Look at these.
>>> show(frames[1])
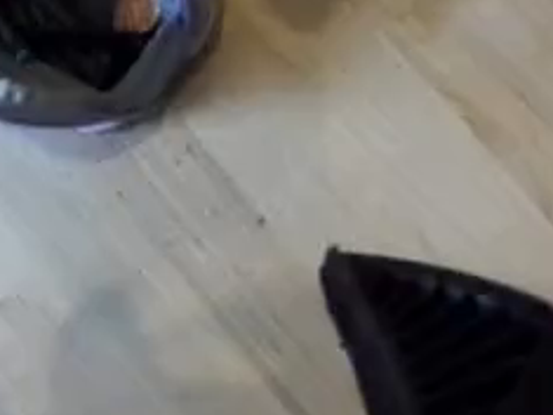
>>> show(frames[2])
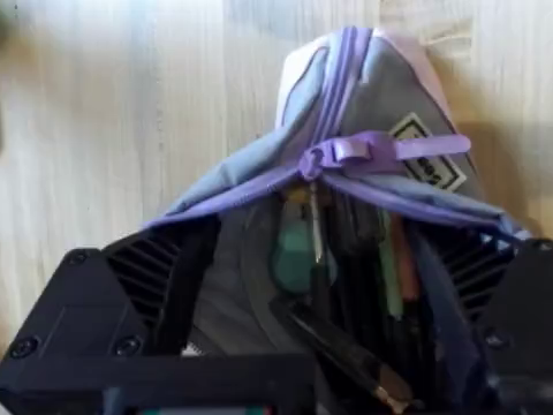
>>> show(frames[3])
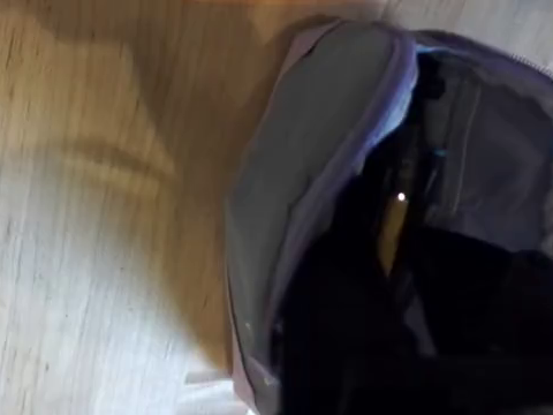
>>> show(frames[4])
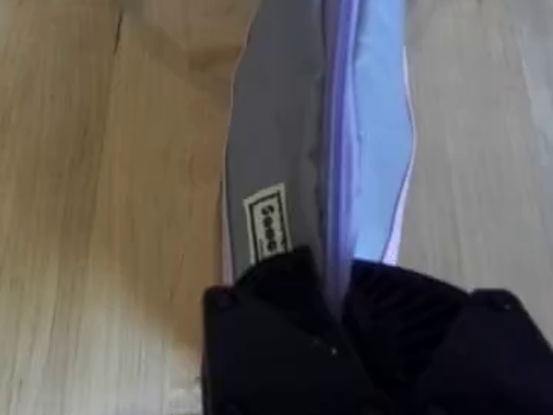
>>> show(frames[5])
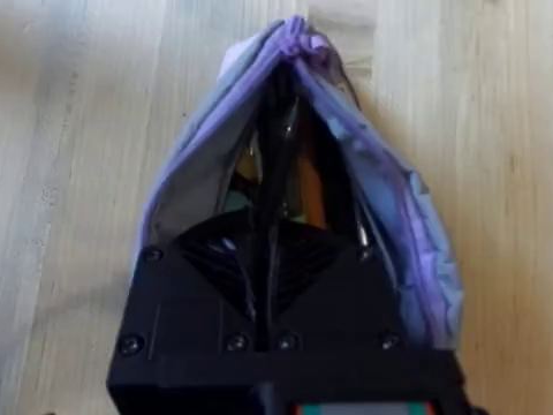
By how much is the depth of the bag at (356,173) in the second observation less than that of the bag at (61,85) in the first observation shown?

5.7 in

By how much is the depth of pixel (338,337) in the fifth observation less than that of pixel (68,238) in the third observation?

2.7 in

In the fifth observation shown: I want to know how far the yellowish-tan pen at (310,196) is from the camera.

8.4 in

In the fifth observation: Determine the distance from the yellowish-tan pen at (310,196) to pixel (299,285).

3.0 in

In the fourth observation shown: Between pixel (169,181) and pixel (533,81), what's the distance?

8.0 in

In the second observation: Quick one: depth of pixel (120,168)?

11.6 in

